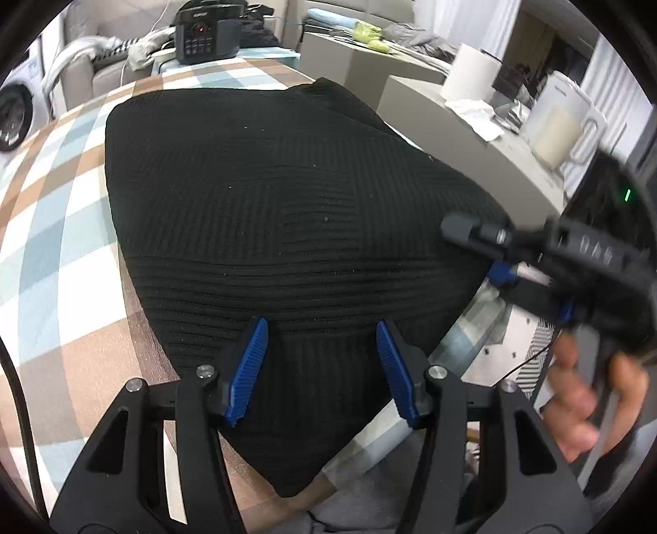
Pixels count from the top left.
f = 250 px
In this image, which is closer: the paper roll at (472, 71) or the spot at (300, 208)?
spot at (300, 208)

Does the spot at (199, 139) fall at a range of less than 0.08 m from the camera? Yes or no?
No

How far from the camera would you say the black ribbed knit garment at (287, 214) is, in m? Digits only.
0.149

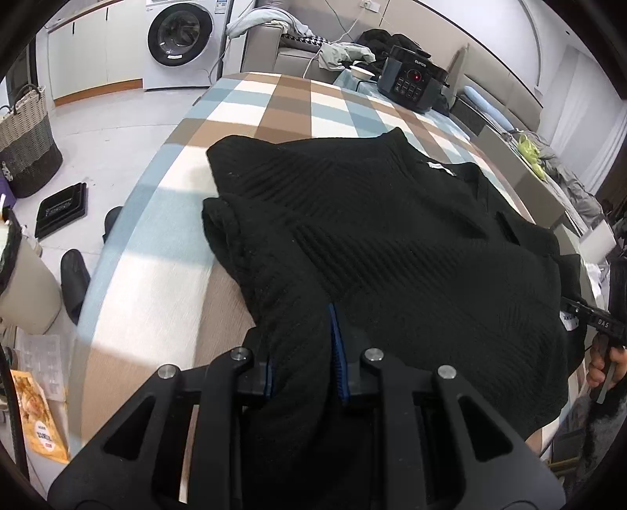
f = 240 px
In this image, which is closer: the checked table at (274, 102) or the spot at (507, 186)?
checked table at (274, 102)

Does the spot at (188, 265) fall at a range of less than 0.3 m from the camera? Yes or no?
Yes

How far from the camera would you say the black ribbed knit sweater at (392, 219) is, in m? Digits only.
0.219

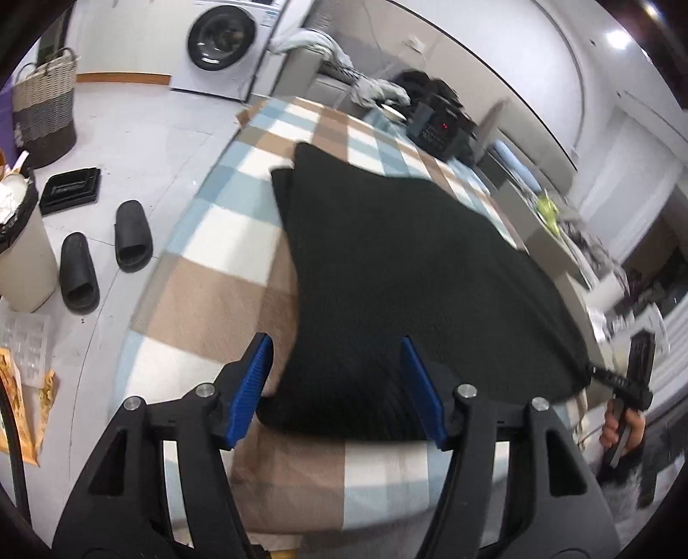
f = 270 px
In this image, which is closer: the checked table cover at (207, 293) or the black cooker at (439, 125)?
checked table cover

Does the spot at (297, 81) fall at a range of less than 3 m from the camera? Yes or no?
Yes

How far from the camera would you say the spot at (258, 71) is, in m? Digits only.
1.369

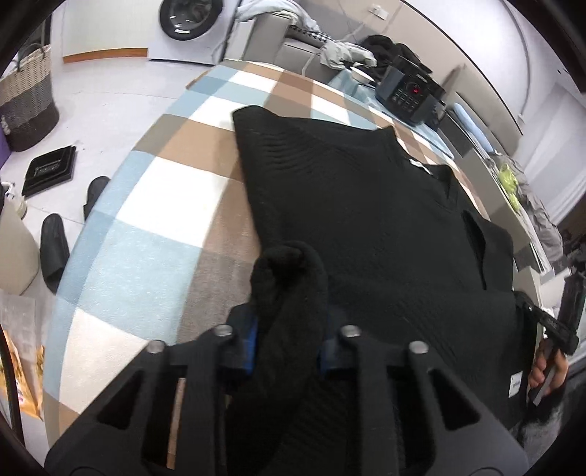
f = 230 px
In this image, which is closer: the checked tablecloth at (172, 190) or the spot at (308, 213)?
checked tablecloth at (172, 190)

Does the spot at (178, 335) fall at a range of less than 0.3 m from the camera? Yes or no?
Yes

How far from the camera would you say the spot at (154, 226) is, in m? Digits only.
0.149

